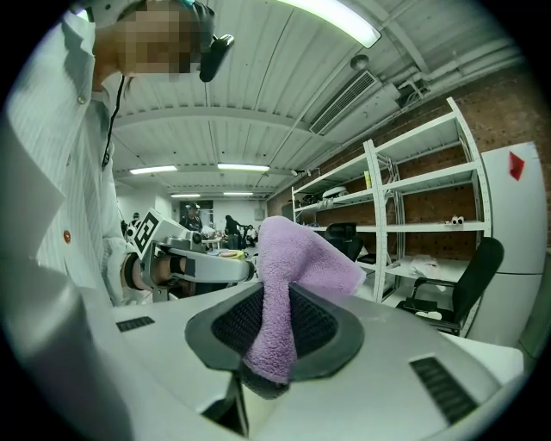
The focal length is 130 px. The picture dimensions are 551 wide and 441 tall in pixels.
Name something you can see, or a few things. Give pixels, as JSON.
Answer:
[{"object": "cloth", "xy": [288, 259]}]

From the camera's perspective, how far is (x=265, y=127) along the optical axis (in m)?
2.167

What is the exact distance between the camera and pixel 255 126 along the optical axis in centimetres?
212.4

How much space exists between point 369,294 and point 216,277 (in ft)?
6.498

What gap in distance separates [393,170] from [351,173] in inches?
25.04

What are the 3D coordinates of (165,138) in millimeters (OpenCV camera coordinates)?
(-2269, -1641, 1914)

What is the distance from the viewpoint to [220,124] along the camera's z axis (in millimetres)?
1958

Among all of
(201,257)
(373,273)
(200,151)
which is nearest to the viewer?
(201,257)

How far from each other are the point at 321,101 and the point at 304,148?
56.75 inches

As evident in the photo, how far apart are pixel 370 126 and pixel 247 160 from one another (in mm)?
2988

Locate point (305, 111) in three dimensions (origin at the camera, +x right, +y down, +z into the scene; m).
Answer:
(0.411, -1.545, 1.542)

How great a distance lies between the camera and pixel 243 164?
9.509 ft

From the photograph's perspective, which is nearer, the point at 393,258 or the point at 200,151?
the point at 393,258

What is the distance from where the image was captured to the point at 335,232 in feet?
3.629

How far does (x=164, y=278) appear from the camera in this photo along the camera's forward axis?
5.19 inches

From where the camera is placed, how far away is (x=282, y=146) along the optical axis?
289.5 cm

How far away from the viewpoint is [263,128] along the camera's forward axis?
2.208 m

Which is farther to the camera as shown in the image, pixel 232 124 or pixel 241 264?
pixel 232 124
